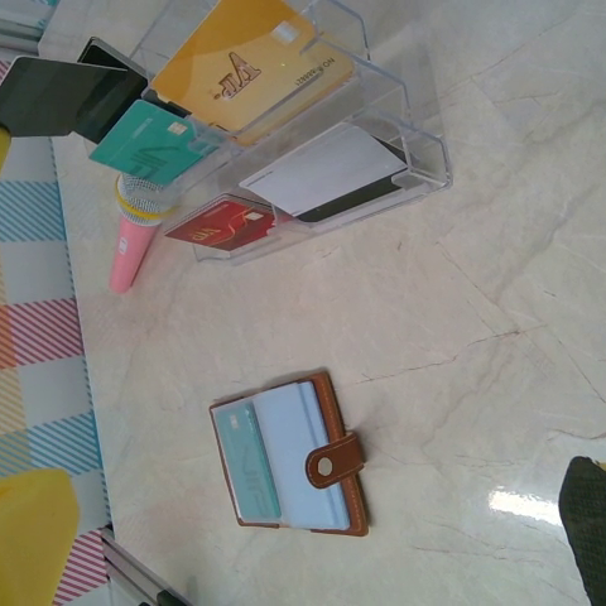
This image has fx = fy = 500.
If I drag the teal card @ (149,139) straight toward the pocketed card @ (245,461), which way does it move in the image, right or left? right
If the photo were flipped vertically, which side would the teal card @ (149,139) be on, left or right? left
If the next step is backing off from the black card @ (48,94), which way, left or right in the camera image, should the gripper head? right
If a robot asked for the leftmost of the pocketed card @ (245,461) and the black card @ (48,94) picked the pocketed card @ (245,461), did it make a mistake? yes
